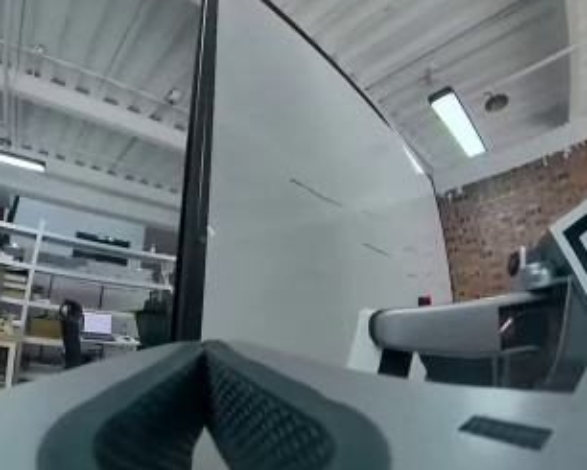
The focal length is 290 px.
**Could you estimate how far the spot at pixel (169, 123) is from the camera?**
272.8 centimeters

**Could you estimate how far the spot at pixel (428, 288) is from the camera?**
86.2 centimeters

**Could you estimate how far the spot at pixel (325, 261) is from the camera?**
39.1 centimeters

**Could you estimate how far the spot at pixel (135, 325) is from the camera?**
351.6 centimeters

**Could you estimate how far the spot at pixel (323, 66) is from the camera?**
58.2 centimeters

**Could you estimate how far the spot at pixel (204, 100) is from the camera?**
26.9 centimeters

